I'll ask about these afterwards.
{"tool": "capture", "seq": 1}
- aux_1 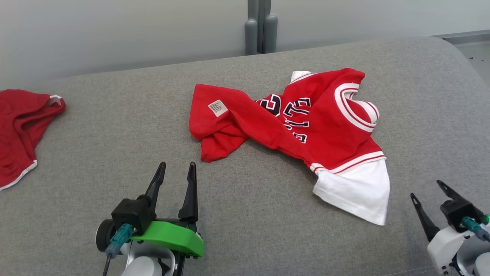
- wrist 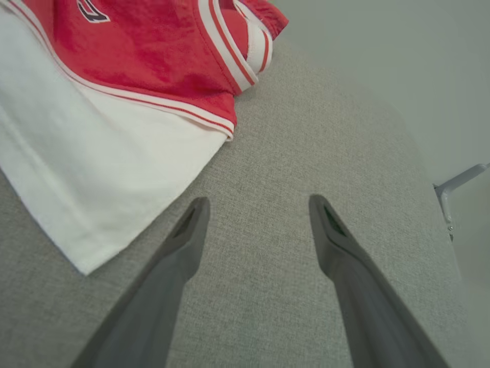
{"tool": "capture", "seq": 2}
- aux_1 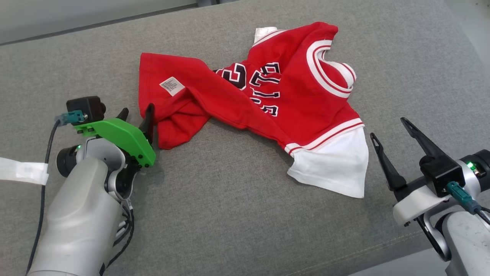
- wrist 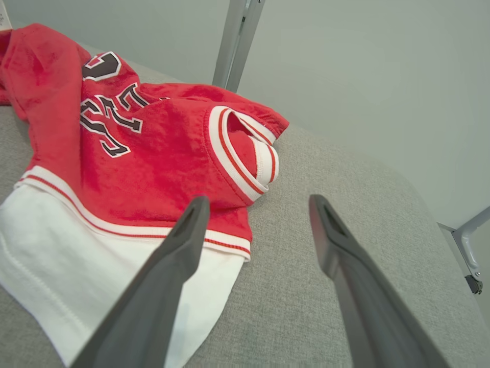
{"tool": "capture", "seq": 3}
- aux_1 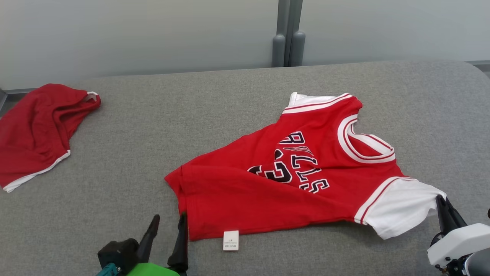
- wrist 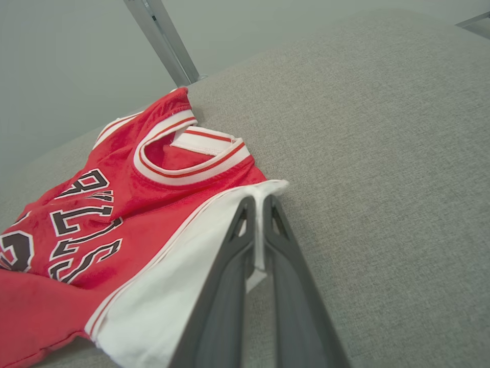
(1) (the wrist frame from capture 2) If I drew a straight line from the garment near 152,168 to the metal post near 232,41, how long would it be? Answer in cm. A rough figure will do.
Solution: It comes to 54 centimeters.
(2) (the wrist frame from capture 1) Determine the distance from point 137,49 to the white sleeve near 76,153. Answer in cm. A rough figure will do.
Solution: It comes to 11 centimeters.
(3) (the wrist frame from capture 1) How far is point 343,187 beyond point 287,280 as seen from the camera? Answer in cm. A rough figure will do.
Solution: About 7 centimeters.
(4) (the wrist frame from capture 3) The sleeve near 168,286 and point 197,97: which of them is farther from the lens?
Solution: It would be point 197,97.
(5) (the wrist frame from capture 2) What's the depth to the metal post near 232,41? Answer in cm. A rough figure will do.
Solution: It's about 63 centimeters away.
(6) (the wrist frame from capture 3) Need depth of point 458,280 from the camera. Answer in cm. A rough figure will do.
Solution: Somewhere near 15 centimeters.
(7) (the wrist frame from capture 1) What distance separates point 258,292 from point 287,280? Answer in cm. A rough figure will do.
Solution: Somewhere around 2 centimeters.
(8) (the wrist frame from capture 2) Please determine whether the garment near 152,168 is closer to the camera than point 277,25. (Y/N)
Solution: Y
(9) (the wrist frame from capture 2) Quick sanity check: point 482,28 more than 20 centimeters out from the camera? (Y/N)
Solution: Y
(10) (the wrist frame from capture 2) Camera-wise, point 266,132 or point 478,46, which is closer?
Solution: Point 266,132 is the nearer one.
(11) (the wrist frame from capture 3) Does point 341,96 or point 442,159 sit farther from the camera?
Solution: Point 341,96 is further away.
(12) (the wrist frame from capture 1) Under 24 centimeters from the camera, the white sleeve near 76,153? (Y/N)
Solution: Y
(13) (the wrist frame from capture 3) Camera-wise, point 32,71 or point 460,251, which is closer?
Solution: point 460,251
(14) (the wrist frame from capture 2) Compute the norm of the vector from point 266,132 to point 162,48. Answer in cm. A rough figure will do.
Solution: About 54 centimeters.
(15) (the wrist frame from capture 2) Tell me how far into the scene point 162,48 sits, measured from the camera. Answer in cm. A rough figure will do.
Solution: 67 centimeters.
